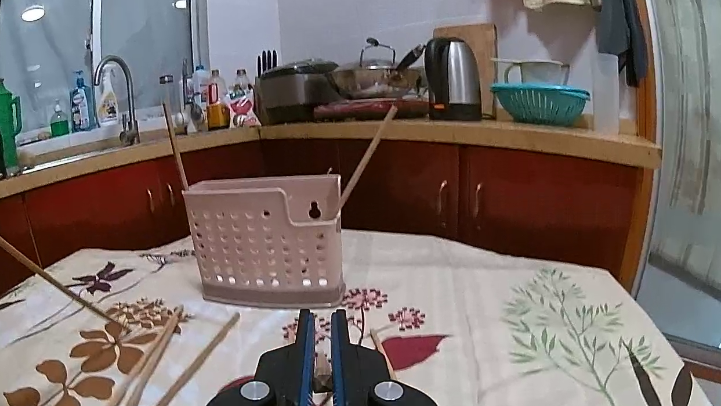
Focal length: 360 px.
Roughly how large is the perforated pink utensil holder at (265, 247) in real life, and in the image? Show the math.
Real size ≈ 16.3 cm
Edge pixels: (262, 177), (267, 307)
Apparent size = √((267 − 262)² + (307 − 177)²) = 130 px
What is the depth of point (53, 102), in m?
1.13
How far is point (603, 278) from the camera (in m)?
0.41
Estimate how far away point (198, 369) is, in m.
0.32
